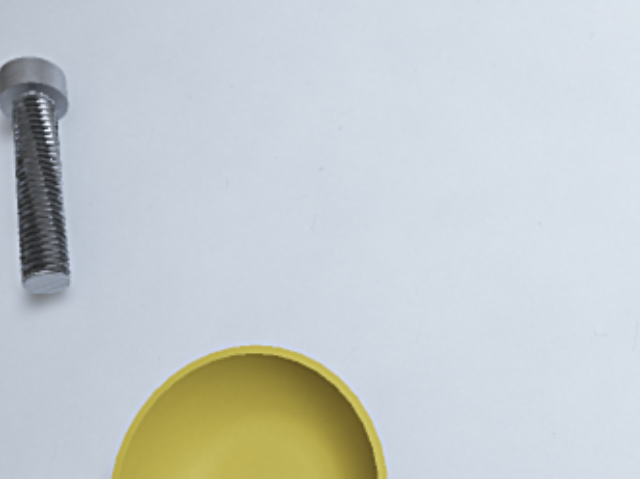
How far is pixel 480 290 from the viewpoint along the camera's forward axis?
0.260 metres

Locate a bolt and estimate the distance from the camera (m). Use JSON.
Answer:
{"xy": [37, 169], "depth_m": 0.316}

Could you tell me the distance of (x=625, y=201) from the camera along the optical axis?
0.257 metres

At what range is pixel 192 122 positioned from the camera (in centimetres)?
33.1

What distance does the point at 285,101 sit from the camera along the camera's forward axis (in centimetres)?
31.9
